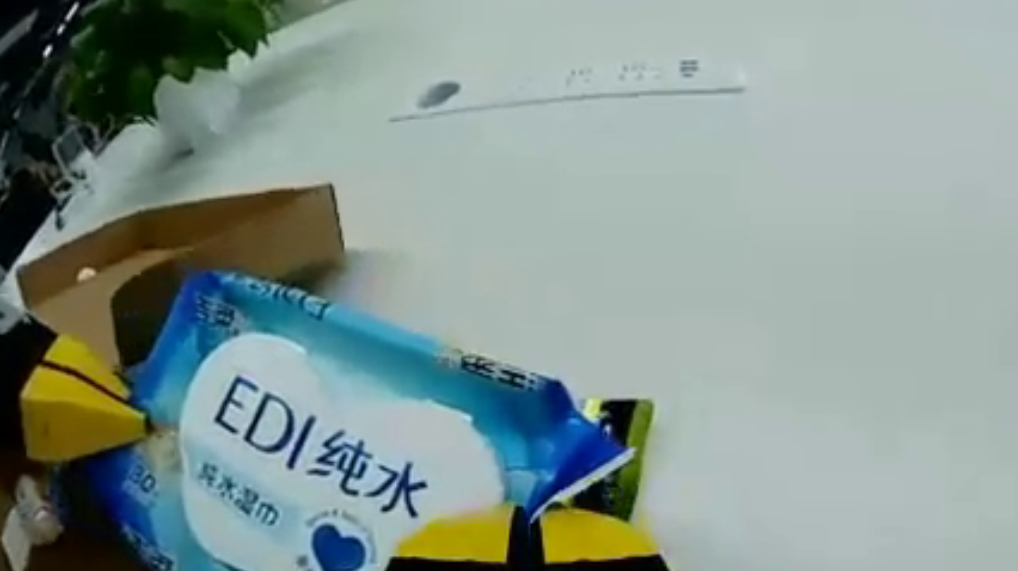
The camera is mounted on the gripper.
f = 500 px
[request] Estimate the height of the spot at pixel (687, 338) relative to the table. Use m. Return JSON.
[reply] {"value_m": 0.000}
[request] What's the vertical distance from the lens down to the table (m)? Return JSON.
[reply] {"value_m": 0.174}
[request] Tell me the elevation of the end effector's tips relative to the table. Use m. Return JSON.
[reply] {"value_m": 0.044}
